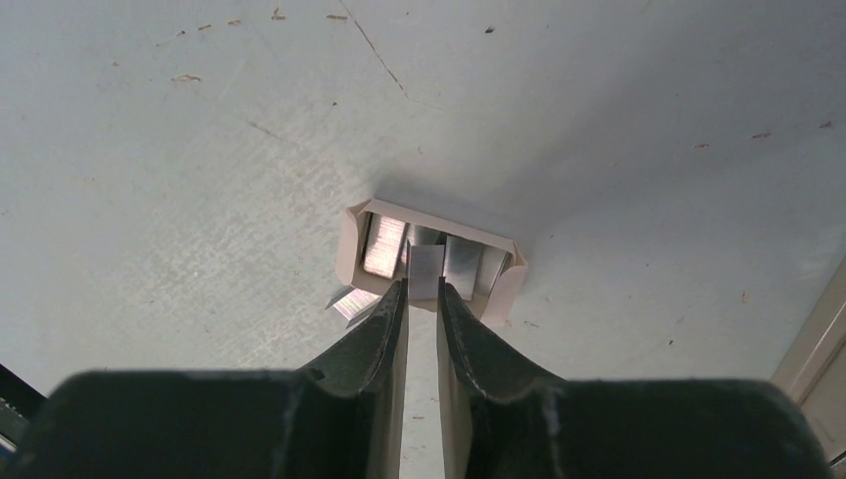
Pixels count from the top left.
[request] What's the horizontal offset of the box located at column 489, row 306 from the tool tip in this view?
A: left: 2.5 cm
B: right: 2.5 cm
[reply] B: right: 2.5 cm
[request] So how far away from us is the box in this picture?
A: 16.0 cm
B: 7.4 cm
C: 3.4 cm
[reply] A: 16.0 cm
